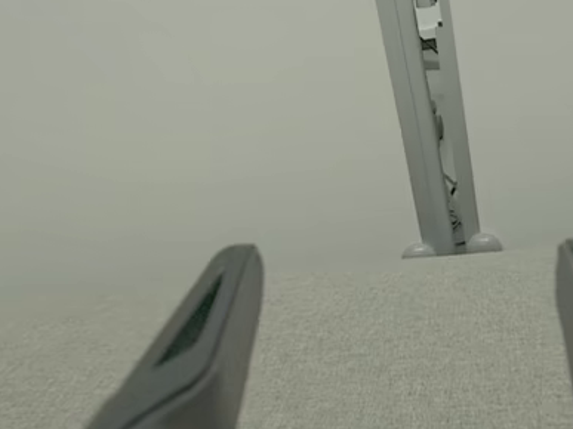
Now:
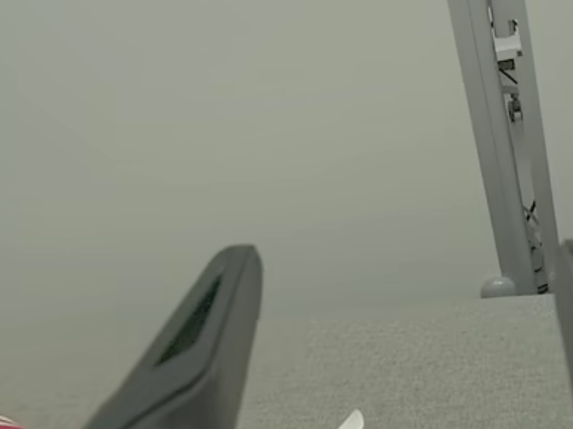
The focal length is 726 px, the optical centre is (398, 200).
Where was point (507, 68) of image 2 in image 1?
[429, 43]
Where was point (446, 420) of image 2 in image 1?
[347, 368]
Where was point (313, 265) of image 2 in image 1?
[236, 232]
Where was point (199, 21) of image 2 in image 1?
out of view
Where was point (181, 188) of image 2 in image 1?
[101, 153]
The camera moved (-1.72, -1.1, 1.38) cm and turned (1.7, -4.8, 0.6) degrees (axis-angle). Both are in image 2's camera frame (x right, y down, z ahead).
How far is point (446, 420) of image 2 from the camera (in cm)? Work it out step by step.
In image 1: (347, 368)
Lens distortion: small
Corrected for the turn = (347, 368) rotated by (-1.7, 4.8, -0.6) degrees = (410, 391)
Disparity in x = 410 - 446 = -36 px
Pixels from centre = 410 - 398 = 12 px
Depth = (focal length * move right - pixels from centre * move ahead) / disparity = (726 * (-1.72) - 12 * 1.38) / (-36) = (-1248.72 - 16.56) / (-36) = -1265.28 / (-36) = 35.1 cm
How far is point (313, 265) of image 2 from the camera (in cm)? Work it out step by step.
In image 1: (236, 232)
Lens distortion: small
Corrected for the turn = (236, 232) rotated by (-1.7, 4.8, -0.6) degrees = (299, 254)
Disparity in x = 299 - 313 = -14 px
Pixels from centre = 299 - 398 = -99 px
Depth = (focal length * move right - pixels from centre * move ahead) / disparity = (726 * (-1.72) - (-99) * 1.38) / (-14) = (-1248.72 - (-136.62)) / (-14) = -1112.1 / (-14) = 79.4 cm
